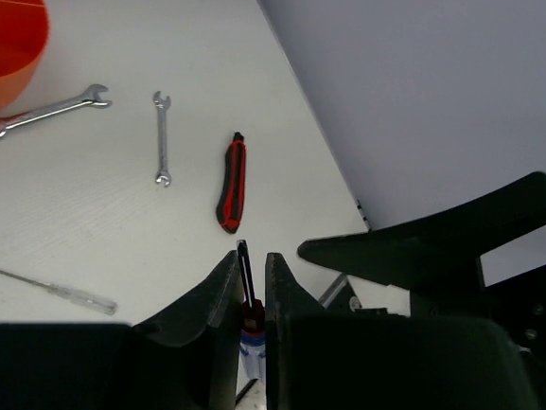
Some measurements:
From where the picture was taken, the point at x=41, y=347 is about 0.031 m away.
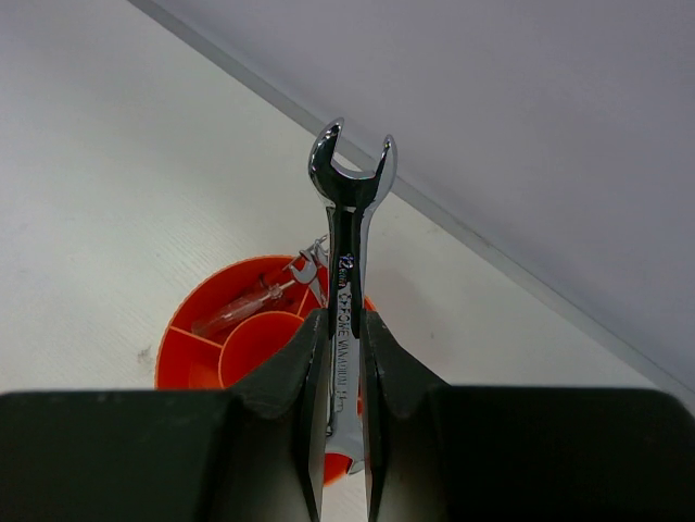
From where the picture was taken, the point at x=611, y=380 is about 0.378 m away.
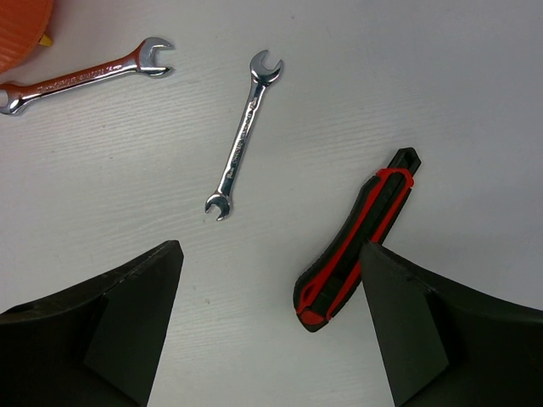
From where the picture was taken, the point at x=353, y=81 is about 0.253 m away.
